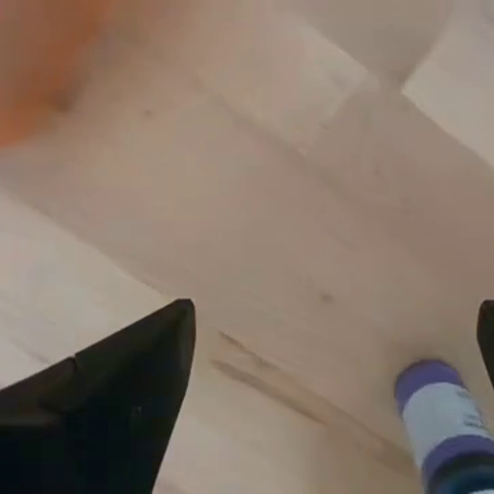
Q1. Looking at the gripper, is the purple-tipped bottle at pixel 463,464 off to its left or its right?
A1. The answer is right.

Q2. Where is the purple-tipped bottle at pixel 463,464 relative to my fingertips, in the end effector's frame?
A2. It's 4.6 cm right, 7.3 cm down and 2.6 cm forward in the gripper's frame.

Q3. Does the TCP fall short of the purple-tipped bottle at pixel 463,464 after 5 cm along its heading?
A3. No.

